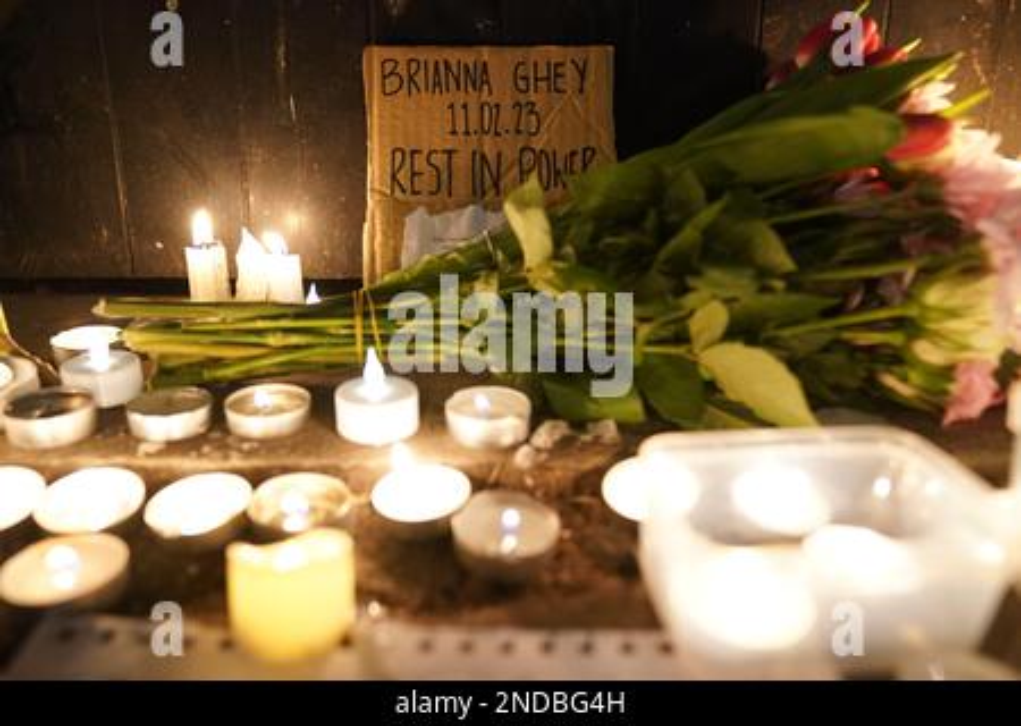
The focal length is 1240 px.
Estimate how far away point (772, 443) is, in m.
0.398
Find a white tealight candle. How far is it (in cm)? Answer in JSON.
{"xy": [91, 502], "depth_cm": 43.7}
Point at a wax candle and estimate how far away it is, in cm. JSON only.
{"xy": [291, 595], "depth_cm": 35.5}
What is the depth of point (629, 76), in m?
0.638
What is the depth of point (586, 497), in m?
0.439
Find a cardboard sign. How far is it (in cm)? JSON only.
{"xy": [477, 130], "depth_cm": 63.3}
